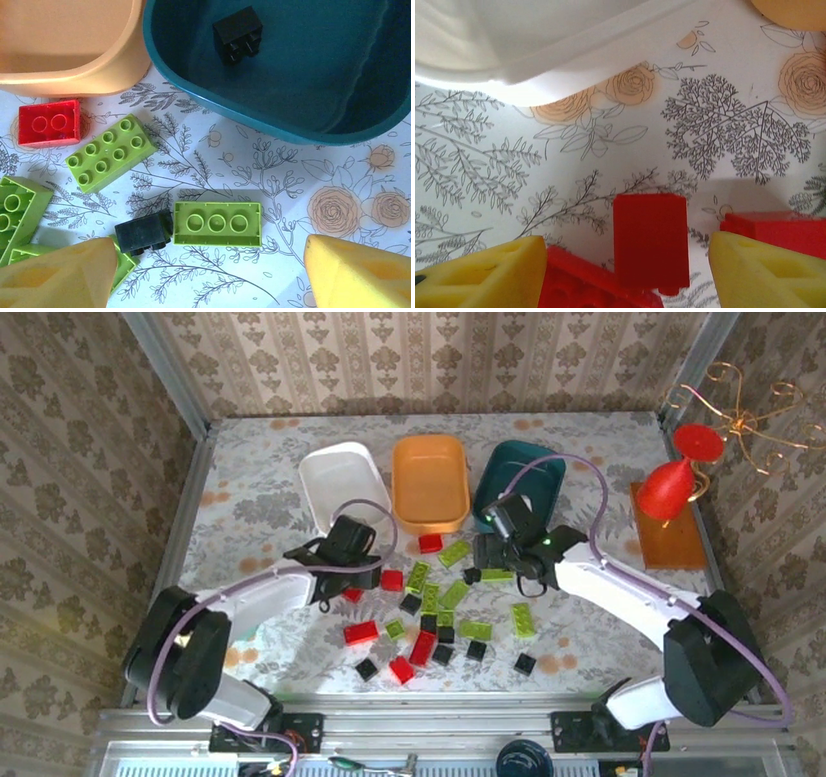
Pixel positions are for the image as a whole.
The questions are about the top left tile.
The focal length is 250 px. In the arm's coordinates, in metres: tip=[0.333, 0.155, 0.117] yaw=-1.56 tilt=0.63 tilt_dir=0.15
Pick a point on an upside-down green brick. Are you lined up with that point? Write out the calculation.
Upside-down green brick: pixel (217, 223)
Where the gripper would land, going straight down: (221, 225)
Offset right in the image ≈ -0.003 m
Offset up in the image ≈ 0.001 m
Image right, in the arm's axes = (cos(yaw), sin(yaw)) = (cos(-1.56), sin(-1.56)) = (0.011, -1.000)
Image up, in the arm's axes = (-sin(yaw), cos(yaw)) = (1.000, 0.011)
Move = offset right × image right + offset up × image up = -0.003 × (0.011, -1.000) + 0.001 × (1.000, 0.011) = (0.001, 0.003) m
Target = tip + move = (0.333, 0.155) + (0.001, 0.003) = (0.334, 0.158) m
Length of the move = √(0.001² + 0.003²) = 0.003 m
Lined up (within 0.02 m)? 0.003 < 0.02, so yes
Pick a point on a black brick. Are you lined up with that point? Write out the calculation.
Black brick: pixel (142, 233)
Where the gripper would land, going straight down: (221, 225)
Offset right in the image ≈ -0.051 m
Offset up in the image ≈ -0.003 m
Image right, in the arm's axes = (cos(yaw), sin(yaw)) = (cos(-1.56), sin(-1.56)) = (0.011, -1.000)
Image up, in the arm's axes = (-sin(yaw), cos(yaw)) = (1.000, 0.011)
Move = offset right × image right + offset up × image up = -0.051 × (0.011, -1.000) + (-0.003) × (1.000, 0.011) = (-0.004, 0.051) m
Target = tip + move = (0.333, 0.155) + (-0.004, 0.051) = (0.329, 0.206) m
Length of the move = √((-0.004)² + 0.051²) = 0.051 m
Lined up (within 0.02 m)? 0.051 ≥ 0.02, so no
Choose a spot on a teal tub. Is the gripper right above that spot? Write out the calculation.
Teal tub: pixel (309, 96)
Where the gripper would land, going straight down: (221, 225)
Offset right in the image ≈ 0.073 m
Offset up in the image ≈ 0.098 m
Image right, in the arm's axes = (cos(yaw), sin(yaw)) = (cos(-1.56), sin(-1.56)) = (0.011, -1.000)
Image up, in the arm's axes = (-sin(yaw), cos(yaw)) = (1.000, 0.011)
Move = offset right × image right + offset up × image up = 0.073 × (0.011, -1.000) + 0.098 × (1.000, 0.011) = (0.099, -0.072) m
Target = tip + move = (0.333, 0.155) + (0.099, -0.072) = (0.432, 0.083) m
Length of the move = √(0.099² + (-0.072)²) = 0.122 m
Lined up (within 0.02 m)? 0.122 ≥ 0.02, so no
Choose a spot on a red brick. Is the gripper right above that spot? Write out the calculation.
Red brick: pixel (49, 122)
Where the gripper would land, going straight down: (221, 225)
Offset right in the image ≈ -0.132 m
Offset up in the image ≈ 0.079 m
Image right, in the arm's axes = (cos(yaw), sin(yaw)) = (cos(-1.56), sin(-1.56)) = (0.011, -1.000)
Image up, in the arm's axes = (-sin(yaw), cos(yaw)) = (1.000, 0.011)
Move = offset right × image right + offset up × image up = -0.132 × (0.011, -1.000) + 0.079 × (1.000, 0.011) = (0.078, 0.133) m
Target = tip + move = (0.333, 0.155) + (0.078, 0.133) = (0.411, 0.288) m
Length of the move = √(0.078² + 0.133²) = 0.154 m
Lined up (within 0.02 m)? 0.154 ≥ 0.02, so no
